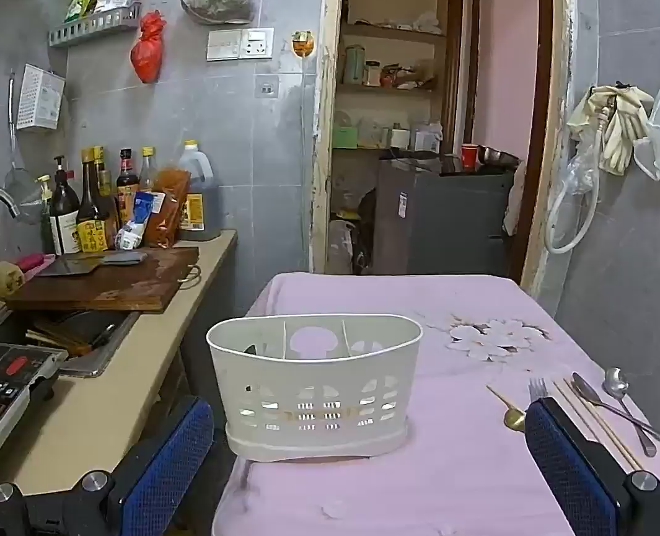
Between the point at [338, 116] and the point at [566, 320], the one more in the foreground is the point at [566, 320].
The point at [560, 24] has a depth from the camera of 86 centimetres.
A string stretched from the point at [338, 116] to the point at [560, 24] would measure 146 centimetres.
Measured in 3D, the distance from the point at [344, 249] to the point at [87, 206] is 137 centimetres.
